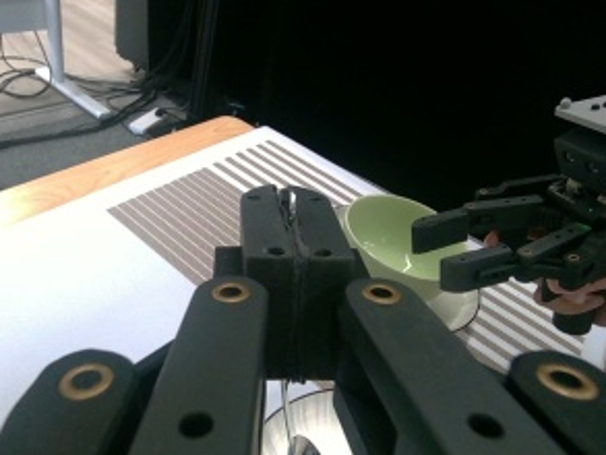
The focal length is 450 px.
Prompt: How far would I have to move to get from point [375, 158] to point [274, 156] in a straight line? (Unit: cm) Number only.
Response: 88.6

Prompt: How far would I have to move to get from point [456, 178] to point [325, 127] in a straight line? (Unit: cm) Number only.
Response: 47.7

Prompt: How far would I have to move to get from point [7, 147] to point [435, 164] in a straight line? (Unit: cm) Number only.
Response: 144.7

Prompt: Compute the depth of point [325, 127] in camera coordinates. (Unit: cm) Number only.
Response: 155.9

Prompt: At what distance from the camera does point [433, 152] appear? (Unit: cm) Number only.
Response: 132.7

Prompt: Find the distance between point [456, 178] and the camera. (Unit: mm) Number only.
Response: 1307

